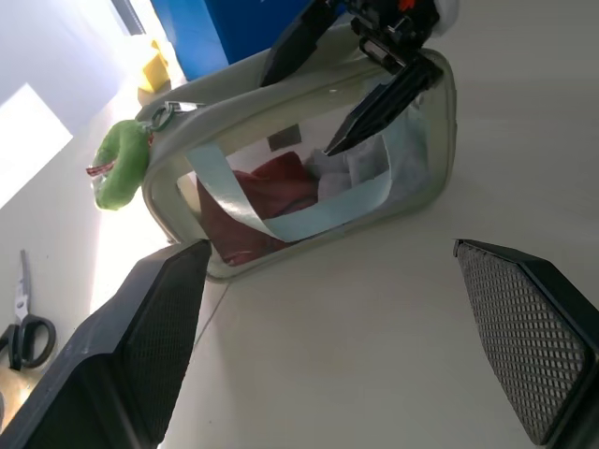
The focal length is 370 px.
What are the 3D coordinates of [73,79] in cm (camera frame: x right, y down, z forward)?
(-51.9, -33.4, 84.2)

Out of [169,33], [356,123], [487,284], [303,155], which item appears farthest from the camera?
[169,33]

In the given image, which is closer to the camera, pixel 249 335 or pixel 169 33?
pixel 249 335

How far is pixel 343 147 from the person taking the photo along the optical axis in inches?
9.19

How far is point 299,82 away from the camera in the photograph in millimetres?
247

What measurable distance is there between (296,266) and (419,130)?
0.522 feet

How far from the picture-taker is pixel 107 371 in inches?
2.25

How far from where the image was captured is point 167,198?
0.870ft

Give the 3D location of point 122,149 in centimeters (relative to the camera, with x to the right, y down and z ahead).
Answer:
(-11.7, -5.1, 24.4)

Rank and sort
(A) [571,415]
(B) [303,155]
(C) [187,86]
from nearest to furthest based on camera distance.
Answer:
1. (A) [571,415]
2. (C) [187,86]
3. (B) [303,155]

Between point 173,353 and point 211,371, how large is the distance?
9.84 inches

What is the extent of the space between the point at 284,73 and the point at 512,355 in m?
0.242

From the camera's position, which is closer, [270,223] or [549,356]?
[549,356]

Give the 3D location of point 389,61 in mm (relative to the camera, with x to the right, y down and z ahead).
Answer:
(58, -106, 239)

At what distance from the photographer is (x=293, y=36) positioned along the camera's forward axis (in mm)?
257

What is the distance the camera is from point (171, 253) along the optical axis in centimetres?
8.5

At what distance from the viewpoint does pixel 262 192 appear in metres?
0.349

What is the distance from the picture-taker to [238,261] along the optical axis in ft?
1.098

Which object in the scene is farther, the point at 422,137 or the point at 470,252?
the point at 422,137

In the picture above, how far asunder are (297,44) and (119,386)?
0.253 meters

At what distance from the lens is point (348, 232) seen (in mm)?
352

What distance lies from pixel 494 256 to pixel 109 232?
44.8cm

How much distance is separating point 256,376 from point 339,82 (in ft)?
0.744
